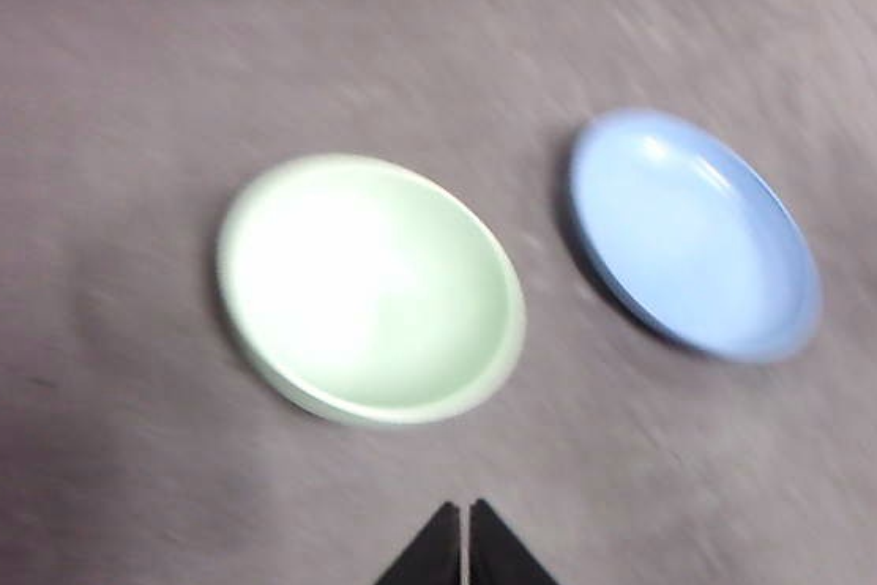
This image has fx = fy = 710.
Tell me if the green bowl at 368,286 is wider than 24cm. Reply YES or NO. NO
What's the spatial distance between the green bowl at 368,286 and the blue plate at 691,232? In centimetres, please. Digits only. 26.2
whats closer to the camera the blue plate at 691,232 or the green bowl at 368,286 green bowl
